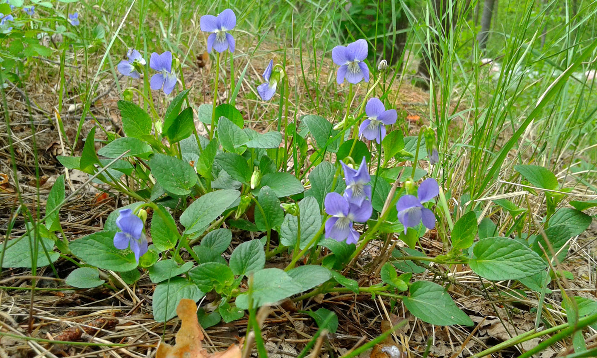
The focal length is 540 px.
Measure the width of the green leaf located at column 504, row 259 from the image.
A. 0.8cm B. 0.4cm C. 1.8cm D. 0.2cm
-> C
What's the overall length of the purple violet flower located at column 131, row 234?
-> 2.1cm
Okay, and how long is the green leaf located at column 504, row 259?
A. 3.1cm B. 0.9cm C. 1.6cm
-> A
